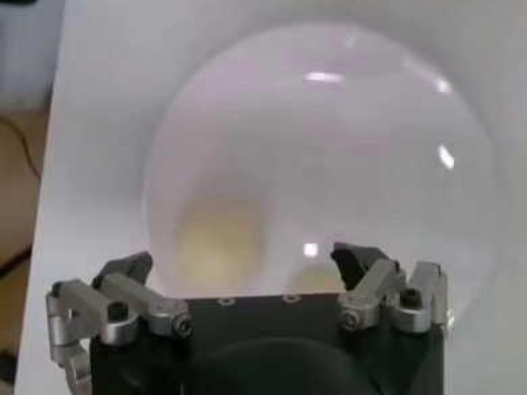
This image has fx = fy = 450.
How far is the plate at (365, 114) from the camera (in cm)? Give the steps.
True size ≈ 31.7 cm
Opposite edges: (150, 155), (492, 170)
Size in the image = √((492 − 150)² + (170 − 155)²) = 342 px
Distance from the camera = focal length × true size / size in the image = 450 × 31.7 / 342 = 41.7 cm
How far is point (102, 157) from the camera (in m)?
0.414
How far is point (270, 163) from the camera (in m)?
0.412
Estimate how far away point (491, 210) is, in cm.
41.2
